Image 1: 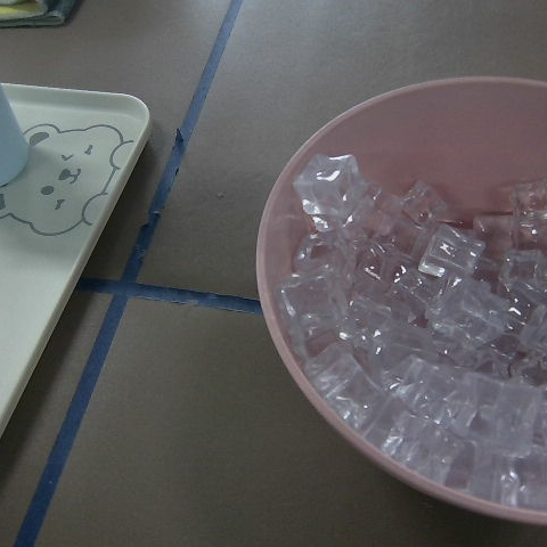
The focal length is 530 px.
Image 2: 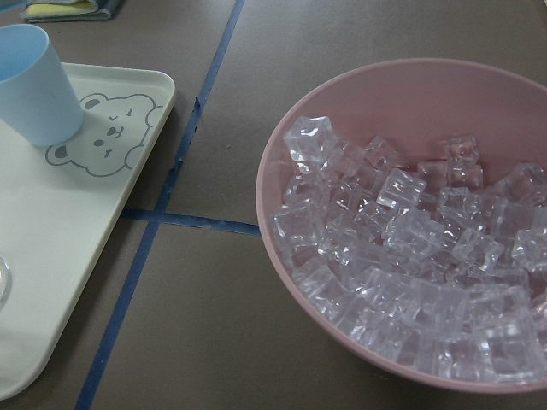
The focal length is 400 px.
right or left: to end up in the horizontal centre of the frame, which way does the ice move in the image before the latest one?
Left
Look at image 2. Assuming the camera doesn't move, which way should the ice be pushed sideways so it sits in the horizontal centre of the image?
Left
